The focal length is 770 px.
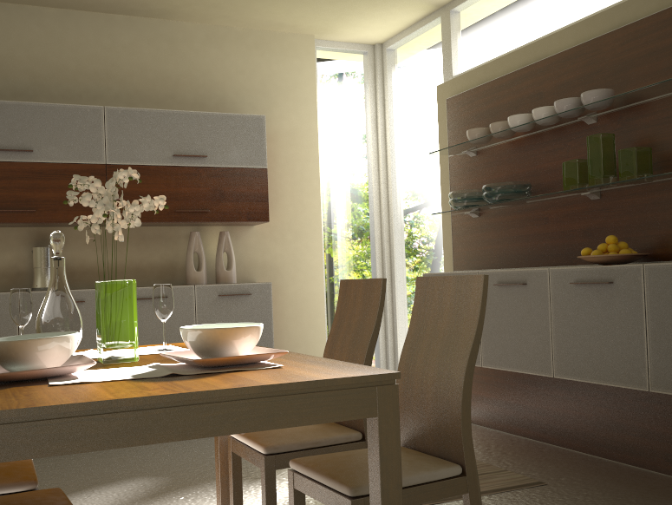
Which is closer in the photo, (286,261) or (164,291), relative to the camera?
(164,291)

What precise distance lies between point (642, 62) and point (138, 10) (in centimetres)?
345

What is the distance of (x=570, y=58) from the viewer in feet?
14.2

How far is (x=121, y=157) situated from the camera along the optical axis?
518cm

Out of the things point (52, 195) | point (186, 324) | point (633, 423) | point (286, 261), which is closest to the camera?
point (633, 423)

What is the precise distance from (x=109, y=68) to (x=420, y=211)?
2.57 m

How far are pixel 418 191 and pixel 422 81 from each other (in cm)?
85

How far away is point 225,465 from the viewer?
303 cm

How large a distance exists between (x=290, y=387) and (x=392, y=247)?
4778mm

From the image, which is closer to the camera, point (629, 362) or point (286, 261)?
point (629, 362)

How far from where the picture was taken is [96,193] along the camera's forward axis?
7.62 ft

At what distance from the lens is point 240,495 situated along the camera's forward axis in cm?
287

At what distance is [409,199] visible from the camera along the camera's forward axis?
6230mm

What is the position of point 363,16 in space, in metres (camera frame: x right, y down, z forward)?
(0.21, -1.78, 5.84)

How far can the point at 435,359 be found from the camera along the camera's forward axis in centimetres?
237

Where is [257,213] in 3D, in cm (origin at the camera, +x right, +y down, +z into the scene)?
(-57, -28, 558)

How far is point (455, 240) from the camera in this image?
5.38 metres

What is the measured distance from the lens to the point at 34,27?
531 centimetres

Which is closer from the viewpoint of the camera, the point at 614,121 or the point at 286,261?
the point at 614,121

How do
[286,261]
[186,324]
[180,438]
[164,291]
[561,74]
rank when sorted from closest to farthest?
[180,438], [164,291], [561,74], [186,324], [286,261]

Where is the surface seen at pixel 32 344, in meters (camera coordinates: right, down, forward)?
(-0.76, 0.23, 1.90)

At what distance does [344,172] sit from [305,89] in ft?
2.46

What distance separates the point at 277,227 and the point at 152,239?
983mm
